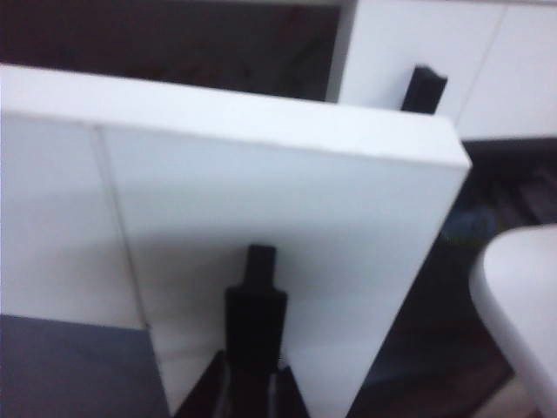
**Question:** How far from the spot at (199,223) is the spot at (318,165)?
[A] 1.6 inches [B] 1.1 inches
**Answer:** B

**Question:** The spot at (30,178): less than 4 inches from camera?
[A] No [B] Yes
**Answer:** B

**Question:** Estimate the distance from the camera to the spot at (61,138).
[A] 2.7 inches [B] 3.9 inches
**Answer:** A

**Question:** How much distance separates the camera from the spot at (150,193)?
[A] 1.4 inches [B] 2.9 inches
**Answer:** B

